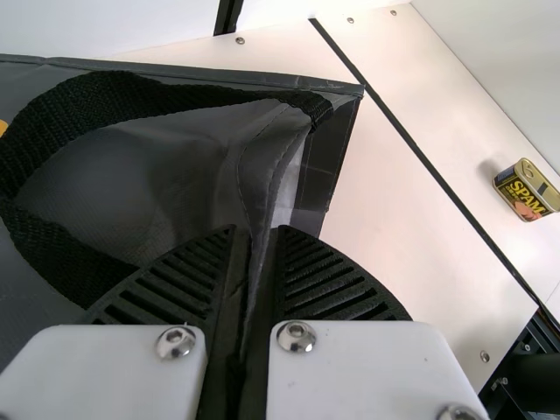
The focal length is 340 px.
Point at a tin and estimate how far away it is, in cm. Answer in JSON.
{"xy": [526, 190], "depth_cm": 54.4}
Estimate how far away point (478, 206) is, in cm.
54.6
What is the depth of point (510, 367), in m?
0.44
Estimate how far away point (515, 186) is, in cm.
55.4
